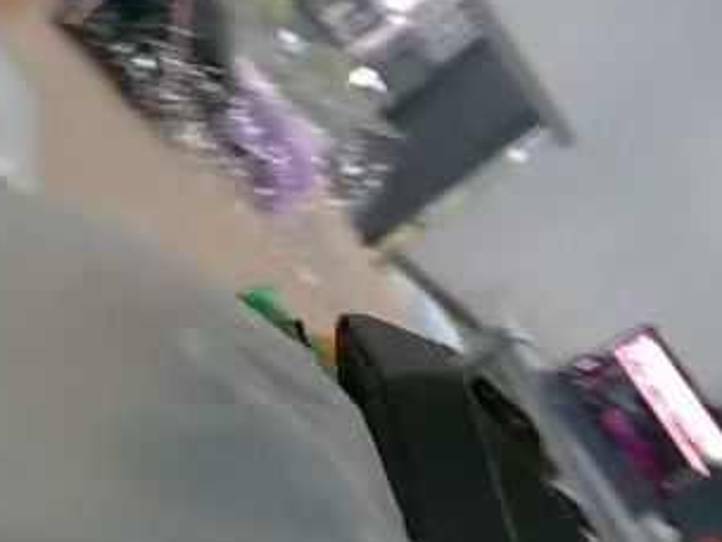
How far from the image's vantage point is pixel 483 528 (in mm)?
65

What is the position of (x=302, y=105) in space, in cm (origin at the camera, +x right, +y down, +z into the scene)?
(-4.4, -12.0, 68.8)

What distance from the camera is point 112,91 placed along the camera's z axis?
1.721 ft

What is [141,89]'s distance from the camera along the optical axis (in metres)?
0.55

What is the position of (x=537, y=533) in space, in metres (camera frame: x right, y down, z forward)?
(0.012, 0.018, 0.065)

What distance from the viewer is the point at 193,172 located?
0.55 m

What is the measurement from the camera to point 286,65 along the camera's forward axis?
69.1 centimetres

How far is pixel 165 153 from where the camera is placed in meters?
0.53

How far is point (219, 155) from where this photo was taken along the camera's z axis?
0.59m

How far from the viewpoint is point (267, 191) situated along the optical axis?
0.63 metres

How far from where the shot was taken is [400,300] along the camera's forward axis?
2.536 feet
